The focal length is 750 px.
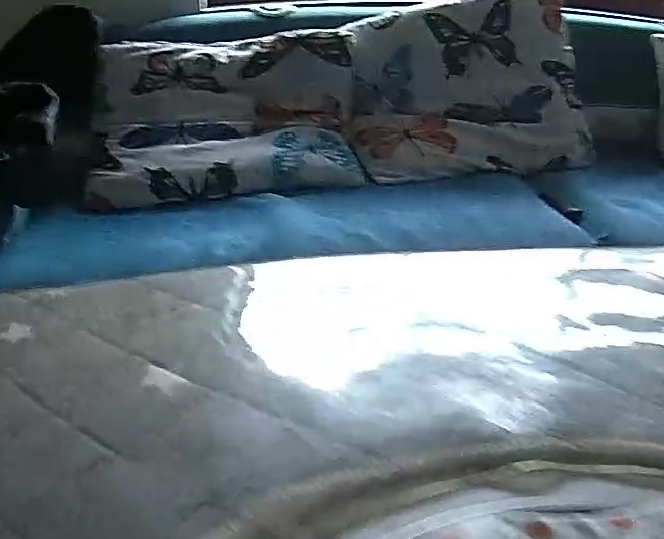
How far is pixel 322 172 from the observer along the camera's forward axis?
1610 millimetres

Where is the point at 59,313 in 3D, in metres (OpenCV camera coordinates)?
(-0.154, 0.019, 0.407)

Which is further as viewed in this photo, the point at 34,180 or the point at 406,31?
the point at 406,31

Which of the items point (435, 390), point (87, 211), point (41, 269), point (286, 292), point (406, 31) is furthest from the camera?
point (406, 31)

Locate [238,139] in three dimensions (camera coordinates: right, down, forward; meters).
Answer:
(-0.207, -0.299, 1.658)

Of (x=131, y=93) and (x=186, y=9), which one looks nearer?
(x=131, y=93)

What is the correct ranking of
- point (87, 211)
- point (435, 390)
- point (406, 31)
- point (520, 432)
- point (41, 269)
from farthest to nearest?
point (406, 31)
point (87, 211)
point (41, 269)
point (435, 390)
point (520, 432)

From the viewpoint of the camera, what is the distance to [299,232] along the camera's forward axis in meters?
1.360

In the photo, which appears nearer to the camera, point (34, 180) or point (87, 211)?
point (34, 180)

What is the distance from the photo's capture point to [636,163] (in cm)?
183.5

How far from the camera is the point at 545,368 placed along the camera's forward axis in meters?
0.336

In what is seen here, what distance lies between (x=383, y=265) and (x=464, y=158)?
1304 mm

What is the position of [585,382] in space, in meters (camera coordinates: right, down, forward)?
(0.115, 0.049, 0.325)

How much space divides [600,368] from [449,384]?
0.247 feet

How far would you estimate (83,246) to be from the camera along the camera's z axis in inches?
53.35

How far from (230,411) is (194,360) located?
0.048m

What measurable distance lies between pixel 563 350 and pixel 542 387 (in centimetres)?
3.6

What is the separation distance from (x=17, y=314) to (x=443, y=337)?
0.796ft

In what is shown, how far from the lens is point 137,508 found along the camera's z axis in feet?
0.847

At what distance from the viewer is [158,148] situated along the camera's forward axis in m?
1.623

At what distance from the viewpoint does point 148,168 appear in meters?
1.571

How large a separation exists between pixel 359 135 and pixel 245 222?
428 mm

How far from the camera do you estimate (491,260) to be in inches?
17.63
